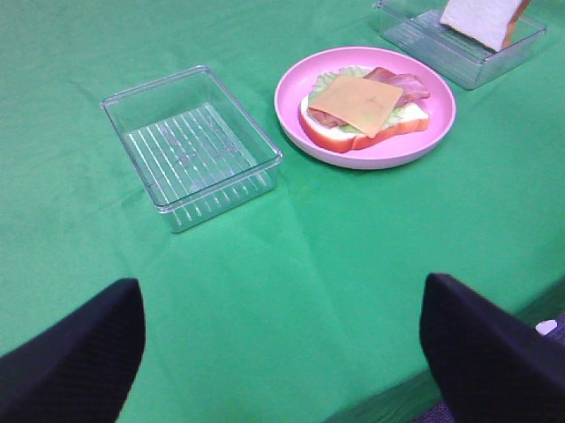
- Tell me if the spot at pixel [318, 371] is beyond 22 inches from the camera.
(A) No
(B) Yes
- A
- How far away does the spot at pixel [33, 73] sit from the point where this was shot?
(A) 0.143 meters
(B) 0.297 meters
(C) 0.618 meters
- C
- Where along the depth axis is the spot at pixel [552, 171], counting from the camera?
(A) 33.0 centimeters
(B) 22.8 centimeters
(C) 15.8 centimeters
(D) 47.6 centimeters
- D
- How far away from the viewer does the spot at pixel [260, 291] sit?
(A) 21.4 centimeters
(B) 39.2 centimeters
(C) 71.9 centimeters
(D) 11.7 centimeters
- B
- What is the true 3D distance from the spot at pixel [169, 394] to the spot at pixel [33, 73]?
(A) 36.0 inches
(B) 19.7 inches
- B
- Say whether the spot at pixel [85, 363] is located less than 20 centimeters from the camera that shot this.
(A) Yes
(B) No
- A
